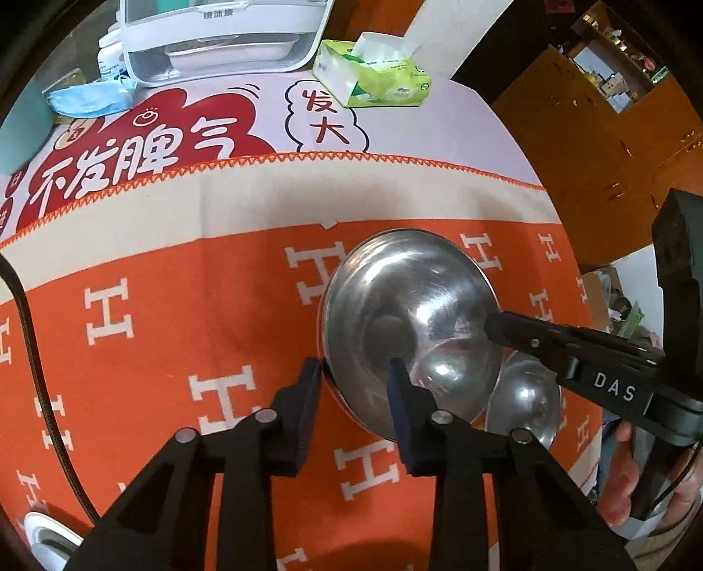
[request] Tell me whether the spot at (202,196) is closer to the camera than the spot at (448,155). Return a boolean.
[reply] True
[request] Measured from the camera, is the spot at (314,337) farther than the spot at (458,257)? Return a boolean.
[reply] True
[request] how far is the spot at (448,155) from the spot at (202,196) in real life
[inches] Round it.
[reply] Looks like 11 in.
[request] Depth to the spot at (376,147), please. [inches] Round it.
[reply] 10 in, roughly.
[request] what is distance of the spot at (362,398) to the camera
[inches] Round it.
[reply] About 5 in from the camera.
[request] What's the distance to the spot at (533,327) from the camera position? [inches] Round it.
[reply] I'd say 5 in.
